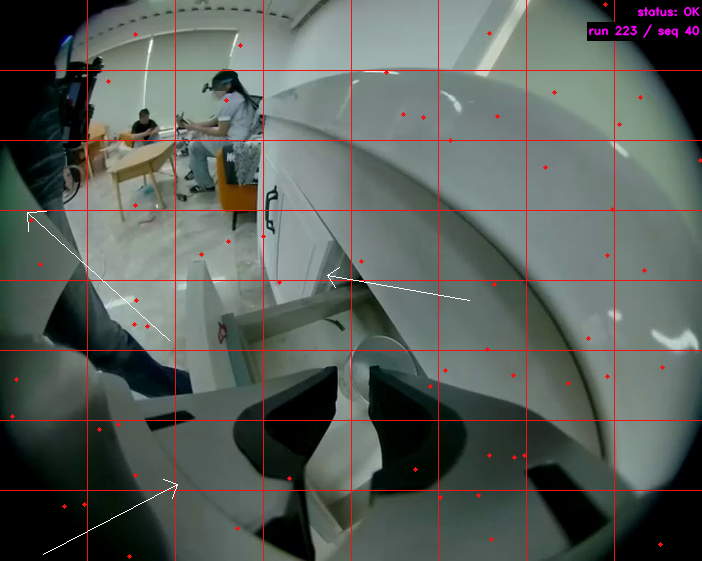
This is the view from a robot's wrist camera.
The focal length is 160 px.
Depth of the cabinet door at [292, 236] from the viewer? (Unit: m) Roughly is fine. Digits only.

0.30

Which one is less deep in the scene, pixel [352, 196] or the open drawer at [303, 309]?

pixel [352, 196]

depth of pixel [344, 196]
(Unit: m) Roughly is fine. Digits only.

0.14

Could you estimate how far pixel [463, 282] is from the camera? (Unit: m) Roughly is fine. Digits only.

0.07

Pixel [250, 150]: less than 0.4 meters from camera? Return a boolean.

False

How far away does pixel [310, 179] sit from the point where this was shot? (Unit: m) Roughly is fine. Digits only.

0.19

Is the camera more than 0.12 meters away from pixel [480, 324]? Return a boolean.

False

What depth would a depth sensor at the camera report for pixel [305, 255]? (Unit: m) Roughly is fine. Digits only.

0.26

